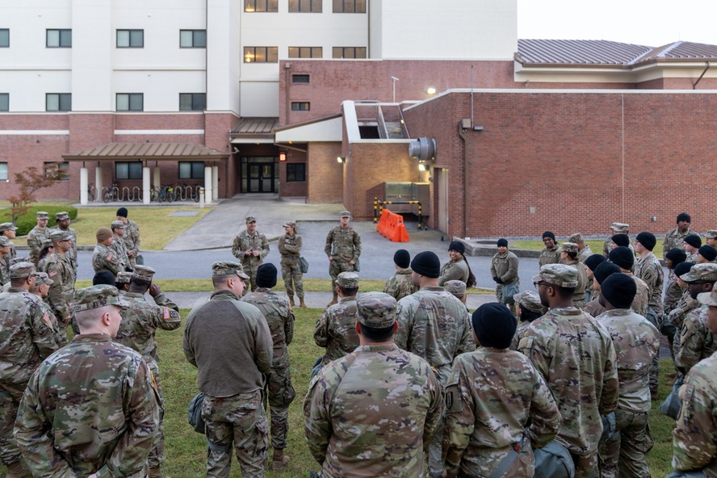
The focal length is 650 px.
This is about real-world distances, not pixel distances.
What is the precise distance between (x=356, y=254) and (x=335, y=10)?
1395 inches

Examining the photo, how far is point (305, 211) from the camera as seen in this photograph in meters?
33.9

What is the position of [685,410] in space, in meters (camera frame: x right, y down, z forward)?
(1.76, 0.92, 3.44)

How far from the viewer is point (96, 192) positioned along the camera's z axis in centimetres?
4034

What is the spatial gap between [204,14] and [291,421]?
3929cm

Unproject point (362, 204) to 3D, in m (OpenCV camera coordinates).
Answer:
(0.18, -1.63, 30.61)

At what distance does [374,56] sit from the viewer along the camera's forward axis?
43354mm

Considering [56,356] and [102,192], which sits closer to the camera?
[56,356]

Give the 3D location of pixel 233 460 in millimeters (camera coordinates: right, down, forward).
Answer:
(-1349, 2399, 7044)

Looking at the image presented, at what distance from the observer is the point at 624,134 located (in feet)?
78.0

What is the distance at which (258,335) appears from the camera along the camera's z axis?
5.30 meters

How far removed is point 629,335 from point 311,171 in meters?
33.6

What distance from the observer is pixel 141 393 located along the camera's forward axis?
3918mm

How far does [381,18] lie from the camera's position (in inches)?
1603

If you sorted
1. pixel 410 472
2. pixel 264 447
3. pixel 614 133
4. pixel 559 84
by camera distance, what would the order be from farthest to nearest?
pixel 559 84 > pixel 614 133 > pixel 264 447 > pixel 410 472

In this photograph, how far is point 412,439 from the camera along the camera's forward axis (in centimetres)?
373

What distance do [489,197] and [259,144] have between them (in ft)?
82.4

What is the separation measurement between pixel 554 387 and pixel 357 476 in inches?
66.0

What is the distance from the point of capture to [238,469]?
6.59 metres

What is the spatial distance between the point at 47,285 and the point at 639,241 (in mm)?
7653

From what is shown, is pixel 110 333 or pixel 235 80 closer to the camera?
pixel 110 333

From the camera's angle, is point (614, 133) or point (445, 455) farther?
point (614, 133)

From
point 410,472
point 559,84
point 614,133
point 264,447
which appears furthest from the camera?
point 559,84
